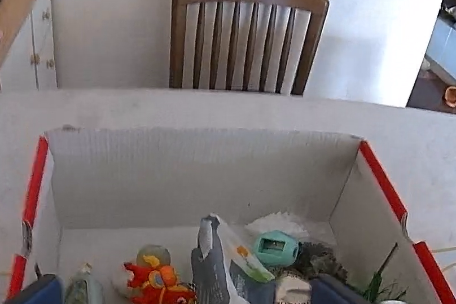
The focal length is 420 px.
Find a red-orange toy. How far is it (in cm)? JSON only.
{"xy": [158, 285], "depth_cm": 29.2}
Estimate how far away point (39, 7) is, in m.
0.888
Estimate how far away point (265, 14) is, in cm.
115.2
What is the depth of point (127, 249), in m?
0.382
